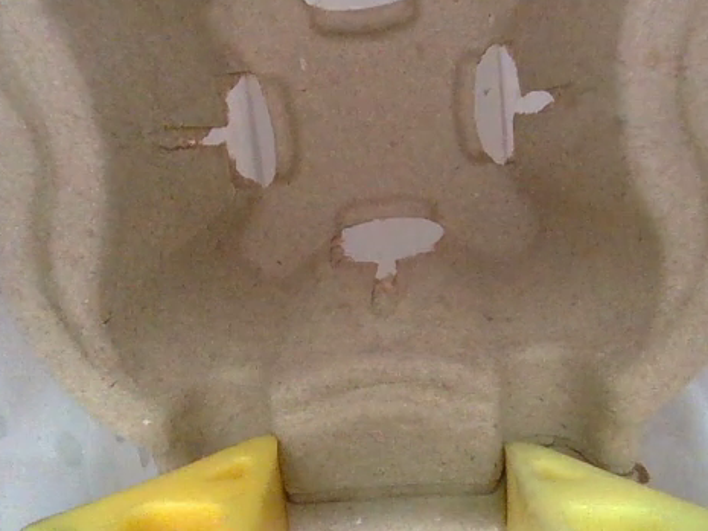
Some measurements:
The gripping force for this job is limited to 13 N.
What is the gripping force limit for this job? The gripping force limit is 13 N.
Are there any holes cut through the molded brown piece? Yes, it has several slots cut through it.
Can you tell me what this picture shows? It shows a close view of a brownish molded pulp carrier with cut-out slots on a pale surface, with two yellow gripper fingers at the bottom edge.
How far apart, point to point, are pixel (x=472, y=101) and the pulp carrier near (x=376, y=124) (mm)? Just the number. 19
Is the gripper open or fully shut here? The gripper is open, with its two fingers apart.
